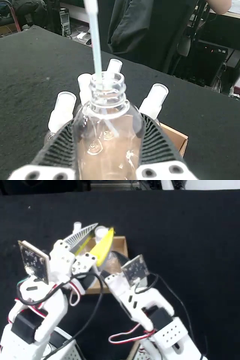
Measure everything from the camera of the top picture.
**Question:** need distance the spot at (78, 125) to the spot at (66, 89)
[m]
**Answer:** Around 0.282 m, point to point.

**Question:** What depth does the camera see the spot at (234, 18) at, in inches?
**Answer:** 52.3 in.

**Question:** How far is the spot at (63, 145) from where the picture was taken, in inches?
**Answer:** About 3.7 in from the camera.

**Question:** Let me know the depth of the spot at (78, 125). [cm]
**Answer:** It's 10.9 cm away.

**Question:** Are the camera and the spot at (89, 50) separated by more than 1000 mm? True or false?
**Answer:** false

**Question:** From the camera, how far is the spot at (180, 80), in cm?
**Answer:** 42.0 cm from the camera.

